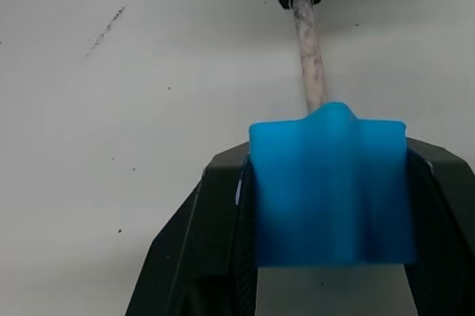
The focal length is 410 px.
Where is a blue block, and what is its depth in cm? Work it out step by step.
Pixel: (332, 202)
Opposite edges: (327, 104), (336, 264)
Apparent span = √((336 − 327)² + (264 − 104)²) = 160 px
Real span ≈ 3.0 cm
Distance from the camera = focal length × real span / apparent span = 410 × 3.0 / 160 = 7.7 cm
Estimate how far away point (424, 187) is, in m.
0.073
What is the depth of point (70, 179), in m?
0.103
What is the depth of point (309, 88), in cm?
10.6
